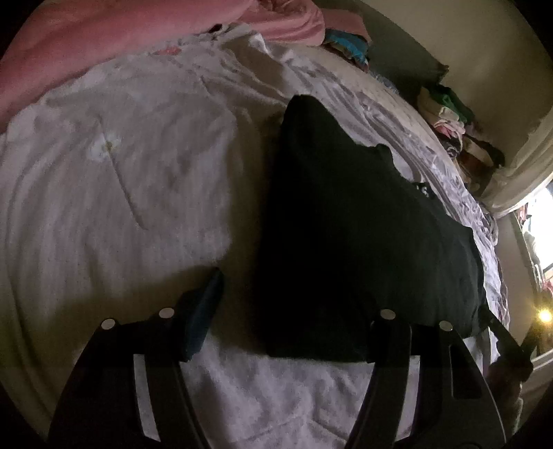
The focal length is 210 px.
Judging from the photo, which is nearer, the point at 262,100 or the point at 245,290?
the point at 245,290

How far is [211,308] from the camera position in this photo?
9.1 centimetres

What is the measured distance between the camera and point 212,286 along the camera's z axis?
0.312 ft

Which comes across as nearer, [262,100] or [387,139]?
[262,100]

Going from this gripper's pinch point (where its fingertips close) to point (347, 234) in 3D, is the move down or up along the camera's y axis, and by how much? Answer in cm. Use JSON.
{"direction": "up", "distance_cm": 2.5}

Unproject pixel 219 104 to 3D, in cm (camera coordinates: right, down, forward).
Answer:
(-5.5, -11.3, 18.1)

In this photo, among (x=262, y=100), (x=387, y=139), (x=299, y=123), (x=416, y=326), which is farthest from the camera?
(x=387, y=139)

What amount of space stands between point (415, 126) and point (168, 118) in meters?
1.089

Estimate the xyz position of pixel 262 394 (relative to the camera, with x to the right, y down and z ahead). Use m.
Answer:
(-0.007, 0.088, 0.080)

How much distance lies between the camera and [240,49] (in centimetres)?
32.6

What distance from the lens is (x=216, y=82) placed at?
7.62 inches

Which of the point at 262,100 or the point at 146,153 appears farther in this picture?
the point at 262,100

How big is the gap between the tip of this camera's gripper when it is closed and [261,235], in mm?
27

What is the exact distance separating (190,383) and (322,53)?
1.323 meters

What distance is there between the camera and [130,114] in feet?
0.470

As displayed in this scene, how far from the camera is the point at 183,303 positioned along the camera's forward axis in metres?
0.081

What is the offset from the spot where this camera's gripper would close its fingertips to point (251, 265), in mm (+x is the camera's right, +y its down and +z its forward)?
(-14, -8, -8)

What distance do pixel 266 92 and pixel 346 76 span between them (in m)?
0.692

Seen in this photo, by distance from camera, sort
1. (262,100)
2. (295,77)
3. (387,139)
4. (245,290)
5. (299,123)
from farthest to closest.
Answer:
(387,139)
(295,77)
(262,100)
(299,123)
(245,290)

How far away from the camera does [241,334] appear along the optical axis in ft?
0.320

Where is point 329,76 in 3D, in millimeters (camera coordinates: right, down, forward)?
(140, -377, 457)

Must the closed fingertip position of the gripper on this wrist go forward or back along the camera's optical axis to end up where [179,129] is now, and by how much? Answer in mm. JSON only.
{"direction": "forward", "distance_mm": 24}

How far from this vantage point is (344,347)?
0.322 feet

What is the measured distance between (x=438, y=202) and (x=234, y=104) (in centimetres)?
35.1

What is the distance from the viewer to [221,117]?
6.87 inches

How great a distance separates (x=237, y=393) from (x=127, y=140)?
0.187 m

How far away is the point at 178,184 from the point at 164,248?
47 mm
